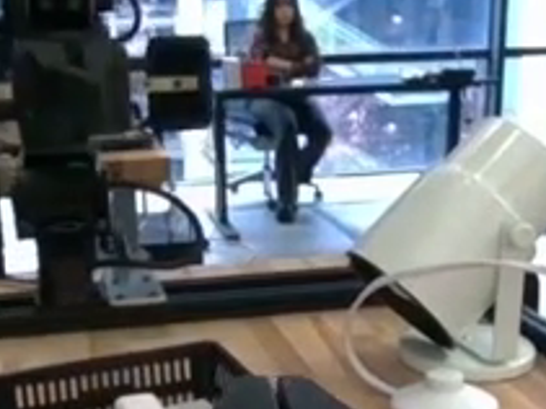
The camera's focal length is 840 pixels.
Is it the case that the spot at pixel (454, 45) lies farther from the camera than the spot at pixel (337, 384)? yes
If you stretched a string from the spot at pixel (353, 187) straight to the spot at pixel (454, 45), how long would it be, in mm? A rough figure will do. Don't use digits. nine hundred eighty-two millimetres
What's the straight distance from the spot at pixel (337, 384) over to the spot at pixel (50, 122), in mm? A rough figure will do. Don't use digits. two hundred eighty-one millimetres
